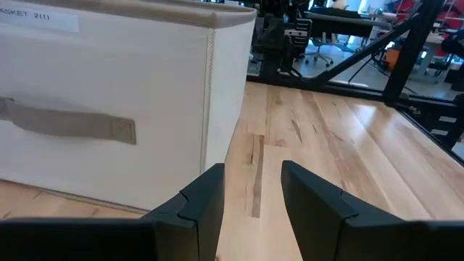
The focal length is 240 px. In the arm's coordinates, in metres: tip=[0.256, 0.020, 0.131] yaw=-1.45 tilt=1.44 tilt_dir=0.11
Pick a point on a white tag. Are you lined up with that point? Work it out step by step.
White tag: pixel (17, 15)
Going straight down, the gripper lands: below the picture
Gap right in the picture ≈ -0.183 m
Gap up in the picture ≈ 0.112 m
Picture right, in the arm's axes = (cos(yaw), sin(yaw)) = (cos(-1.45), sin(-1.45)) = (0.121, -0.993)
Picture up, in the arm's axes = (-sin(yaw), cos(yaw)) = (0.993, 0.121)
Move = gap right × picture right + gap up × picture up = -0.183 × (0.121, -0.993) + 0.112 × (0.993, 0.121) = (0.089, 0.195) m
Goal = tip + move = (0.256, 0.020) + (0.089, 0.195) = (0.345, 0.215) m
Distance to move = √(0.089² + 0.195²) = 0.214 m
Lined up (within 0.02 m)? 0.214 ≥ 0.02, so no
